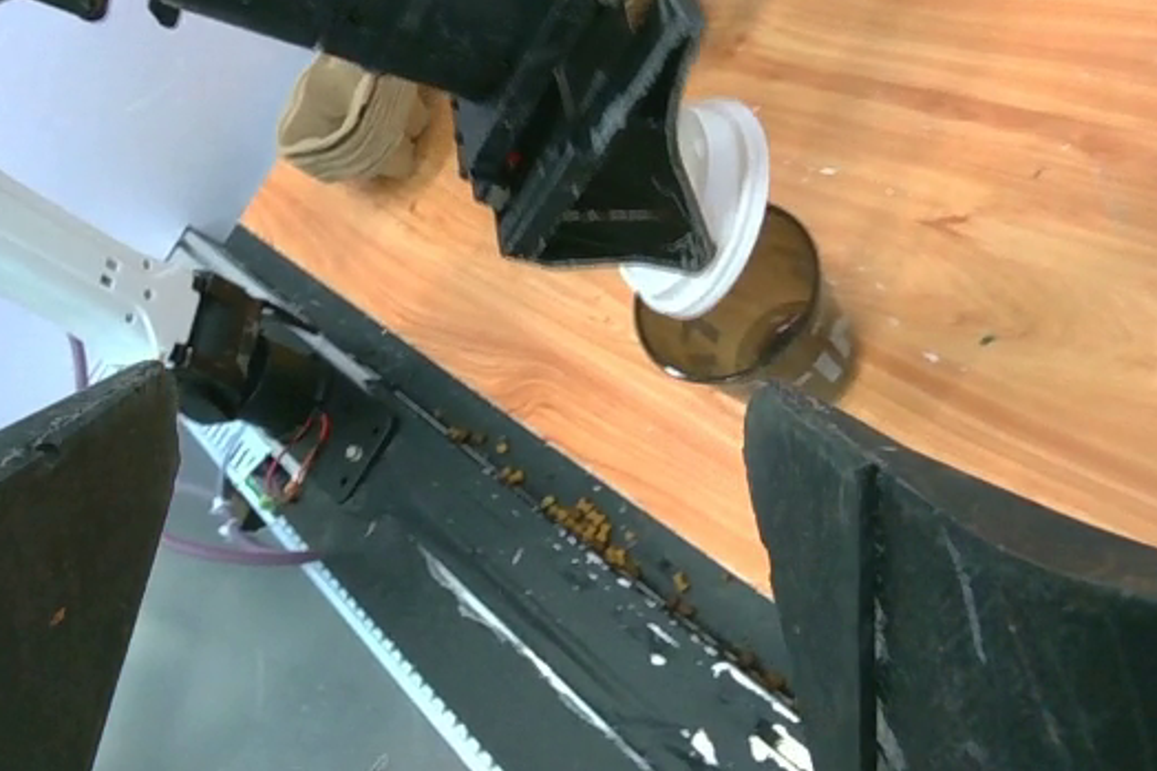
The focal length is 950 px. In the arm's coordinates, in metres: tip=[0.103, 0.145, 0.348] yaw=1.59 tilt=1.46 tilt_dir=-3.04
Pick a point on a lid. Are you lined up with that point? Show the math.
Lid: pixel (709, 195)
Where the gripper would land if lowered vertically: (968, 673)
Error right in the picture ≈ -0.016 m
Error up in the picture ≈ 0.145 m
Picture right, in the arm's axes = (cos(yaw), sin(yaw)) = (cos(1.59), sin(1.59)) = (-0.019, 1.000)
Picture up, in the arm's axes = (-sin(yaw), cos(yaw)) = (-1.000, -0.019)
Move = error right × picture right + error up × picture up = -0.016 × (-0.019, 1.000) + 0.145 × (-1.000, -0.019) = (-0.145, -0.019) m
Goal = tip + move = (0.103, 0.145) + (-0.145, -0.019) = (-0.042, 0.126) m
Distance to move = √((-0.145)² + (-0.019)²) = 0.146 m
Lined up (within 0.02 m)? 0.146 ≥ 0.02, so no
